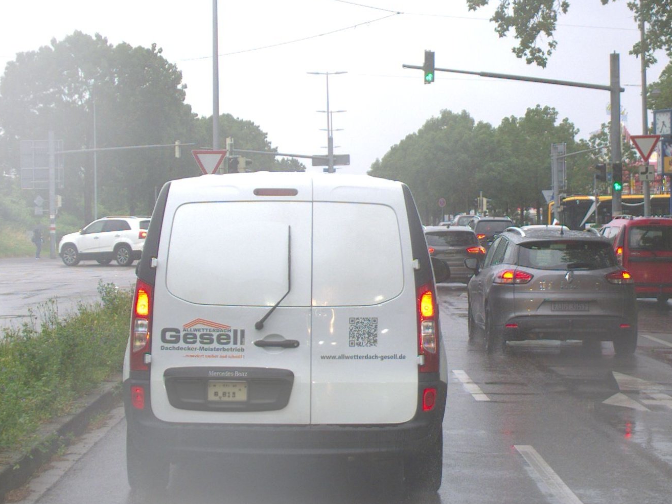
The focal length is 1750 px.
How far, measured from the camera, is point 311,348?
8.88m

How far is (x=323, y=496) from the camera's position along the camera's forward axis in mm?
9103

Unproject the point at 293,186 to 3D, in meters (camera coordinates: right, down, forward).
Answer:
(-0.22, -0.33, 8.97)

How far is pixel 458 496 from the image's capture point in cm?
895

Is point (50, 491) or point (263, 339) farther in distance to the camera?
point (50, 491)

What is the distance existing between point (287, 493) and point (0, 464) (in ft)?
5.96

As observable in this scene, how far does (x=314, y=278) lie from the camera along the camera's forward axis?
8.86 m

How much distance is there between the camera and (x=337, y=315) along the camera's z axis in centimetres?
887

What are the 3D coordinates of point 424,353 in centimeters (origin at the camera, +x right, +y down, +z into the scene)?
(45, 52, 891)

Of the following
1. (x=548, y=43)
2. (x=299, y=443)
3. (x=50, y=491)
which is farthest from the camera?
(x=548, y=43)

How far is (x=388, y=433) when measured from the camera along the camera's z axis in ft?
29.1

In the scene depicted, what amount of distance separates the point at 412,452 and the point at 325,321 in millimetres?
793

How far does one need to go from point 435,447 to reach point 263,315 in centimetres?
109

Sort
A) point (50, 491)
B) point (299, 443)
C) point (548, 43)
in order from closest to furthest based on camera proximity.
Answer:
point (299, 443), point (50, 491), point (548, 43)

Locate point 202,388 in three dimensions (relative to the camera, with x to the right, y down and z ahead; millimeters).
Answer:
(-681, 688, 8918)

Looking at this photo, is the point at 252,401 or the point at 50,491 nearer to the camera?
the point at 252,401

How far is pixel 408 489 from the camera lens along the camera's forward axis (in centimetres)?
907

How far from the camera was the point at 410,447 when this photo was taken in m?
8.85

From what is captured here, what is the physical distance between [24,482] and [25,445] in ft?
2.36

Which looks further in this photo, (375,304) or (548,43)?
(548,43)

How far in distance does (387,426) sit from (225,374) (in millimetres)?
862

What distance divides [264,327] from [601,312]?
10786mm

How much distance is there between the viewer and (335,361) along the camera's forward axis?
8.88m
